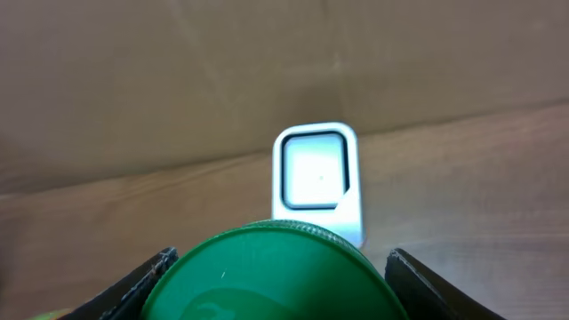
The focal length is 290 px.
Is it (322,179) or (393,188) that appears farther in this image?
(393,188)

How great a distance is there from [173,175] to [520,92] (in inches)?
18.95

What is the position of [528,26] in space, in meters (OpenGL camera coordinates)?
(0.237, 0.128, -0.275)

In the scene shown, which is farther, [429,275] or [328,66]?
[328,66]

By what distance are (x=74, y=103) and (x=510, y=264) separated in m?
0.512

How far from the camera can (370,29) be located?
28.2cm

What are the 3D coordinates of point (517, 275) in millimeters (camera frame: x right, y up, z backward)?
(219, -108, -265)

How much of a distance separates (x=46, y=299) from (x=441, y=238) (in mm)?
508

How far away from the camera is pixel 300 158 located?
30.7 centimetres

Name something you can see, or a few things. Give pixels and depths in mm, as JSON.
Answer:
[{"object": "round green lid", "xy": [276, 266], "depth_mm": 69}, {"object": "white barcode scanner", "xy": [317, 173], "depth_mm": 297}]

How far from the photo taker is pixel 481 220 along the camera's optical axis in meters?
0.298

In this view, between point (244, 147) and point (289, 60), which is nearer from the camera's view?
point (289, 60)

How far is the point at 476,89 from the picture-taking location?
1.105 feet

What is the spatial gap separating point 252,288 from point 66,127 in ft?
1.447

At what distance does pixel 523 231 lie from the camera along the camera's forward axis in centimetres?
28.2

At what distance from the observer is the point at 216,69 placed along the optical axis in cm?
31.8

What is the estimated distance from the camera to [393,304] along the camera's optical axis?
2.48 inches

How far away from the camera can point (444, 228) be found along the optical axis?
30.4 cm
